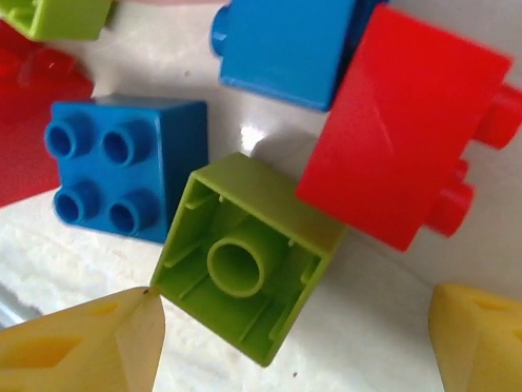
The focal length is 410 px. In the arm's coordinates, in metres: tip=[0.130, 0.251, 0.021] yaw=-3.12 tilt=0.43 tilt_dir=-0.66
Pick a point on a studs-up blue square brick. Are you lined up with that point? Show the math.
Studs-up blue square brick: at (126, 152)
Where the gripper would land: (295, 307)
Error right in the picture ≈ -0.040 m
Error up in the picture ≈ 0.035 m
Picture right, in the arm's axes = (cos(yaw), sin(yaw)) = (cos(-3.12), sin(-3.12)) = (-1.000, -0.022)
Picture up, in the arm's axes = (-sin(yaw), cos(yaw)) = (0.022, -1.000)
Move = error right · picture right + error up · picture up = -0.040 · (-1.000, -0.022) + 0.035 · (0.022, -1.000) = (0.041, -0.034) m
Target = tip + move = (0.130, 0.251) + (0.041, -0.034) = (0.171, 0.217) m
Distance to move = √(0.041² + (-0.034)²) = 0.053 m
Lined up (within 0.02 m)? 0.053 ≥ 0.02, so no
